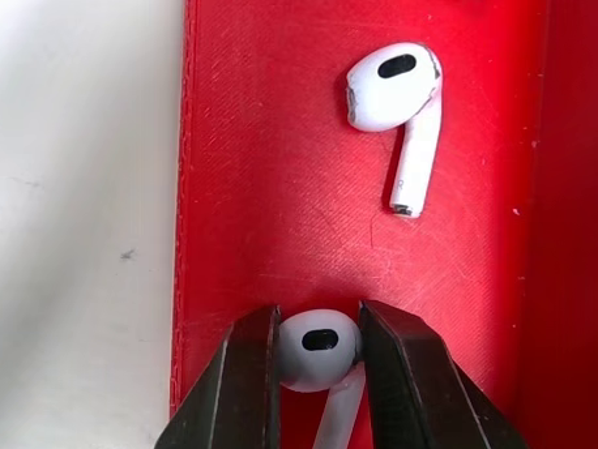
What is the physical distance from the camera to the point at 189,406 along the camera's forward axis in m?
0.07

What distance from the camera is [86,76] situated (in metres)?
0.10

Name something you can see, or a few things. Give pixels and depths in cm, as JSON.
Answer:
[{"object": "red tray", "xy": [257, 139], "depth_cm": 10.4}]

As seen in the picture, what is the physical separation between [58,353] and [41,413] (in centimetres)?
1.4

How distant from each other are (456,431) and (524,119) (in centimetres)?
7.2

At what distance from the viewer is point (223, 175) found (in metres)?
0.10

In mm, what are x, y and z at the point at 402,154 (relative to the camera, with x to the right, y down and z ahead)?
(20, -14, 102)

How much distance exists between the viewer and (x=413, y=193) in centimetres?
10.1

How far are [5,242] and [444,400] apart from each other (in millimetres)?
90

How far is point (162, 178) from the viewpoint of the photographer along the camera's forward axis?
0.10m

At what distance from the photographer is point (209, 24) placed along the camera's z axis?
4.09 inches

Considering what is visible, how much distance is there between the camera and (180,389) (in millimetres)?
104

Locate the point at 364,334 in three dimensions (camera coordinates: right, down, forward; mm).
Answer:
(12, 20, 91)

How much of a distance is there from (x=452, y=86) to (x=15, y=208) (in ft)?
0.30

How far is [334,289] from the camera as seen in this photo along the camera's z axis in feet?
0.34
